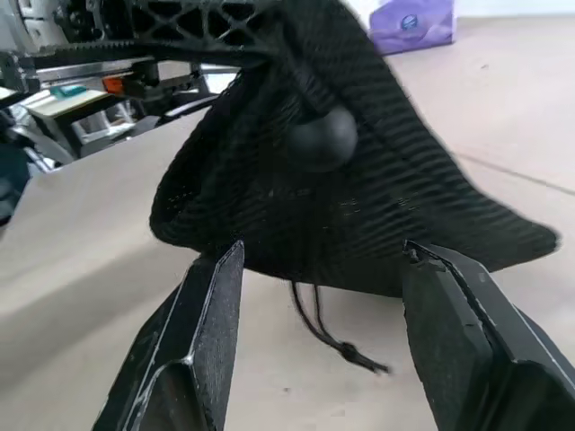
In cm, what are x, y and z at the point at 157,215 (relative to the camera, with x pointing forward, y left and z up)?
(11.5, 4.1, 0.0)

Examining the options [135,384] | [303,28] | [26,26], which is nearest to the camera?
[135,384]

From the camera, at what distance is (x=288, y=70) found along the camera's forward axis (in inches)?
3.75

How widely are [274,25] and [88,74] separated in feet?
0.242

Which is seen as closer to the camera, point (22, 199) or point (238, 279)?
point (238, 279)

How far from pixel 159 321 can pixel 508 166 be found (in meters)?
0.259

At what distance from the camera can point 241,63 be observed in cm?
10.1

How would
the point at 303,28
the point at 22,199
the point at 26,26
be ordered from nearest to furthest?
the point at 303,28 → the point at 26,26 → the point at 22,199

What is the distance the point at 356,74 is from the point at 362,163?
0.026 m

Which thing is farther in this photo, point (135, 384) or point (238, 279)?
point (238, 279)

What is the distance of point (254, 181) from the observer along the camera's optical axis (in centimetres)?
10.8

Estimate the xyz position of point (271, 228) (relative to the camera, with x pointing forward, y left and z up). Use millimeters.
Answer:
(114, 3, -4)

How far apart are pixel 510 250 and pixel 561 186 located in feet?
0.414

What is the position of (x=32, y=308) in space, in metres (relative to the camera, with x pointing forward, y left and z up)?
(0.254, 0.183, -0.068)

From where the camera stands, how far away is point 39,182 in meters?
0.535

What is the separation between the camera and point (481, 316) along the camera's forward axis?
6.5 cm

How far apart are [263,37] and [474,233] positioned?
0.094m

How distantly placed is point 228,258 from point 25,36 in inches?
4.81

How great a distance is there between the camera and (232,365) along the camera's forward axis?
0.264 ft

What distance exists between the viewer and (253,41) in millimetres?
99

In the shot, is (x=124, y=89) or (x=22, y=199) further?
(x=22, y=199)

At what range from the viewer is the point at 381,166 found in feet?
0.352

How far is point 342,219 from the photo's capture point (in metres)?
0.114
